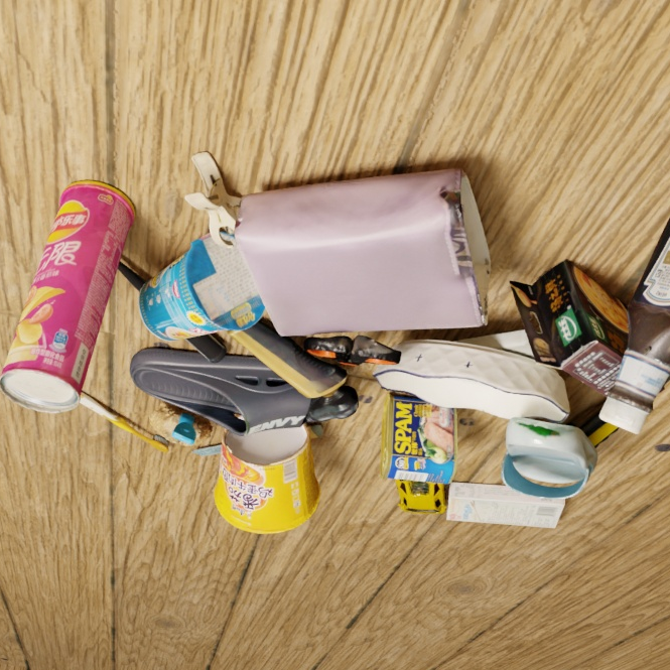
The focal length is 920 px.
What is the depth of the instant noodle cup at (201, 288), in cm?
91.6
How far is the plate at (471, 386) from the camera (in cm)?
96.1
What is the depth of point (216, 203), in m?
0.814
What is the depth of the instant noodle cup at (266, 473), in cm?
116.6
